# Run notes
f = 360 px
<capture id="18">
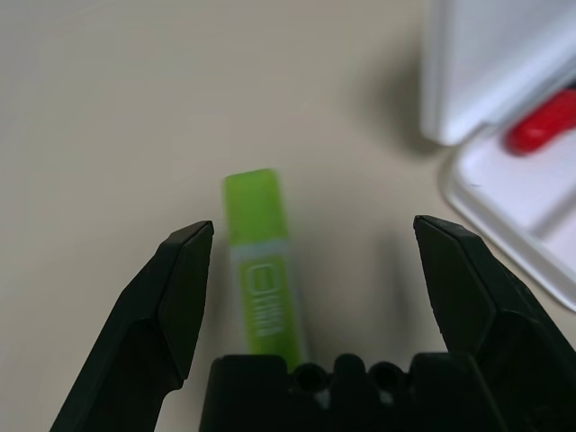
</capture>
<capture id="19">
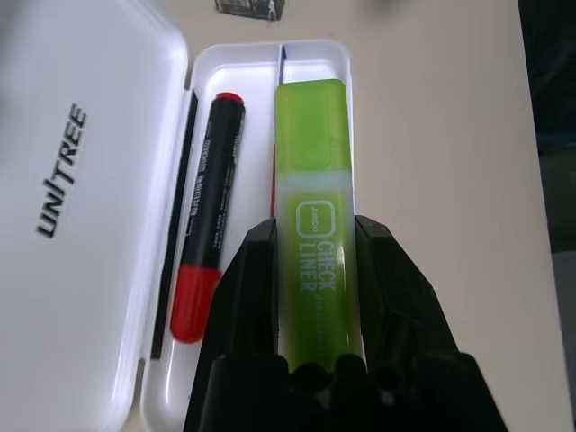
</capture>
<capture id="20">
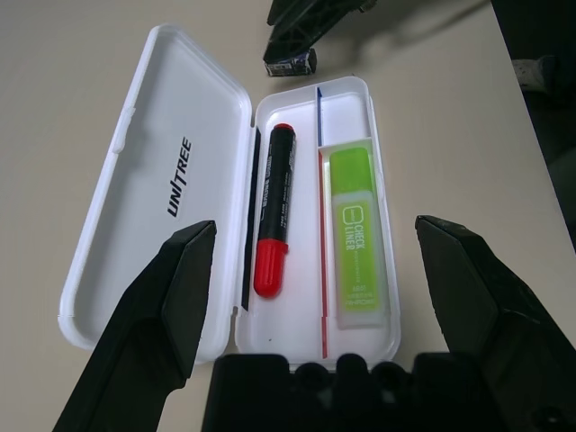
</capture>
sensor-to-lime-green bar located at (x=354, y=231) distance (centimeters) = 19.6
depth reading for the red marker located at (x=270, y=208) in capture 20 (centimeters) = 21.7
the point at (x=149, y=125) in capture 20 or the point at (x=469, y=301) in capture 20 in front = point at (x=469, y=301) in capture 20
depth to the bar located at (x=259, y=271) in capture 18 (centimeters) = 13.3
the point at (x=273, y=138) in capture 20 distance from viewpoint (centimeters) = 24.7
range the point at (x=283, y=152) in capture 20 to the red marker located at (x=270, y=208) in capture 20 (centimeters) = 4.5
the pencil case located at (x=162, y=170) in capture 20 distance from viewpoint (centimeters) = 19.1
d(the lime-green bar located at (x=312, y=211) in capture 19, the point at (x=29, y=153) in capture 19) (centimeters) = 9.8
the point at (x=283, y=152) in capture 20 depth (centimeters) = 23.8
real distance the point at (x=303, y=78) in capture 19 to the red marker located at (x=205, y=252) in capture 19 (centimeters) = 11.1
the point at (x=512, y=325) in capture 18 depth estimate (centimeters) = 7.4
